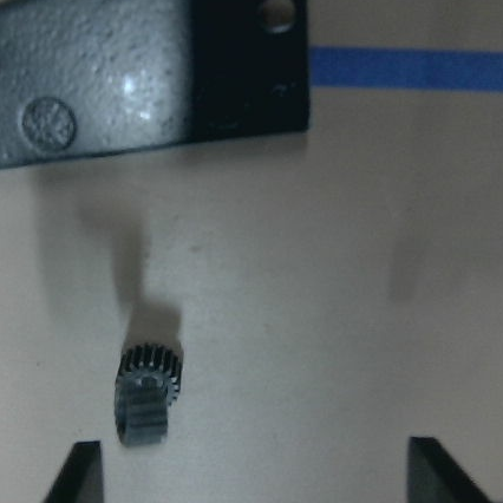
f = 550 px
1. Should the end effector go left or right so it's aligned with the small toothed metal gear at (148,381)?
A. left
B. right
A.
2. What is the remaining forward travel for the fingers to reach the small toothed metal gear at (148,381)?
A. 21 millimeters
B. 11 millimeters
A.
